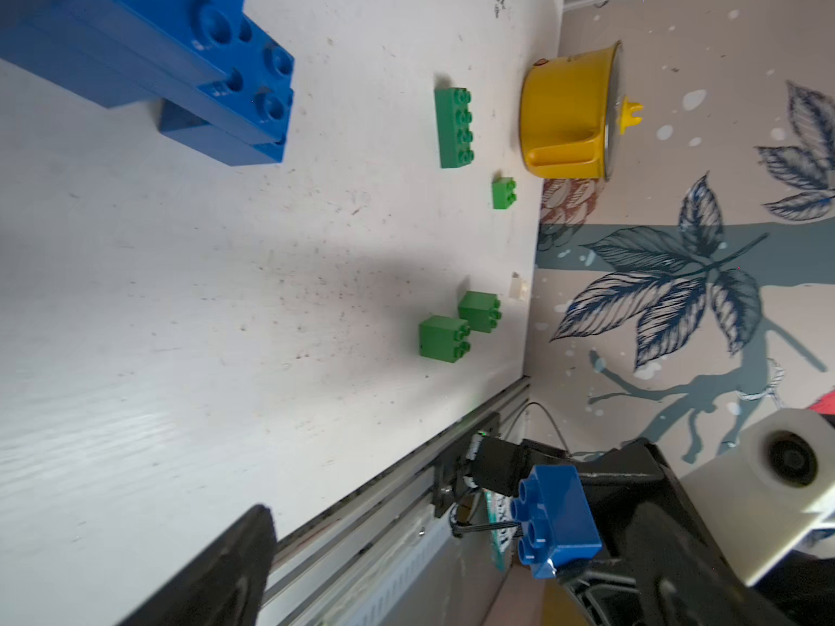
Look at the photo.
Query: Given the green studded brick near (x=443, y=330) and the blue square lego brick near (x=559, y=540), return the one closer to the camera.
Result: The blue square lego brick is the nearer one.
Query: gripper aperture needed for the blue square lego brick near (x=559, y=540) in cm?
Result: The blue square lego brick near (x=559, y=540): about 2.8 cm.
